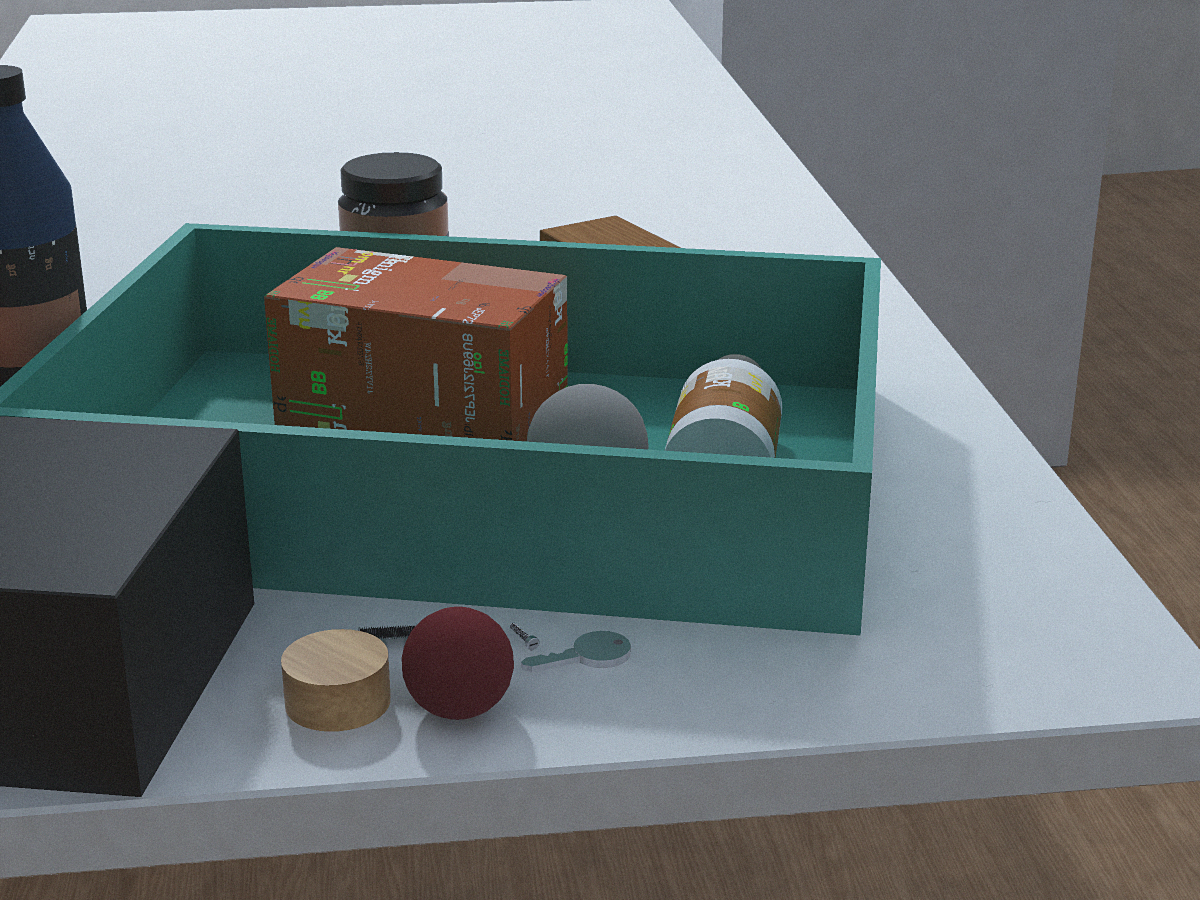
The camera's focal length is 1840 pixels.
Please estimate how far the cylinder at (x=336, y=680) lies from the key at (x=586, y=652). 10.7 cm.
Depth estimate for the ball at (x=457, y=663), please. 68.2 cm.
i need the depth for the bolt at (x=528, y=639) 75.0 cm.
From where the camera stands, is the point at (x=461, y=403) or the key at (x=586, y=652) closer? The key at (x=586, y=652).
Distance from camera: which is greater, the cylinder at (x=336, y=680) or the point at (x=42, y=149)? The point at (x=42, y=149).
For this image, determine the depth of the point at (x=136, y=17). 184.5 cm.
